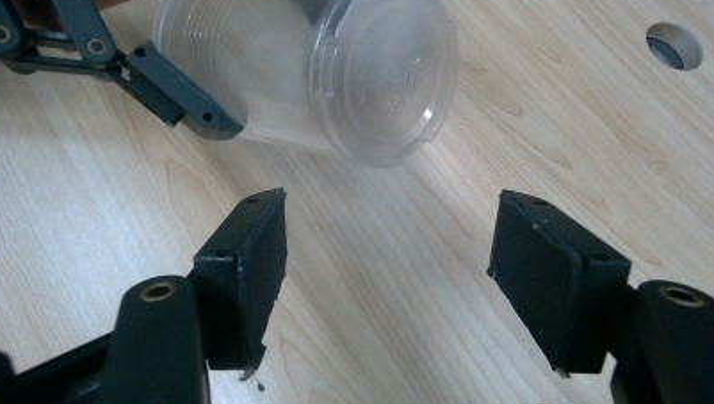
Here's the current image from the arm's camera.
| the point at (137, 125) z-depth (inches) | 9 |
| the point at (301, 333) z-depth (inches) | 8 |
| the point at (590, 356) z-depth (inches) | 3 |
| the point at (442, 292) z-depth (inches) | 9 |
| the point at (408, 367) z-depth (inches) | 8 |
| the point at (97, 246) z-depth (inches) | 8 |
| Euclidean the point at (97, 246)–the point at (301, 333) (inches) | 5 |
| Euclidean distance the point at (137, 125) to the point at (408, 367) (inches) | 9 |
